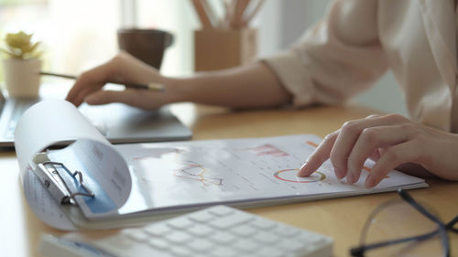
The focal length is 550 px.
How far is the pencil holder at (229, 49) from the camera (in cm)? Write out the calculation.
Edge pixels: (194, 49), (256, 49)
Physical size ≈ 14.5 cm
Size in the image = 256 - 194 = 62 px
Depth = focal length × physical size / size in the image = 550 × 14.5 / 62 = 128.6 cm
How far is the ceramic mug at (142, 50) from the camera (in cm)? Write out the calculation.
Edge pixels: (118, 30), (164, 53)
Physical size ≈ 10.6 cm
Size in the image = √((164 - 118)² + (53 - 30)²) = 51 px
Depth = focal length × physical size / size in the image = 550 × 10.6 / 51 = 114.3 cm
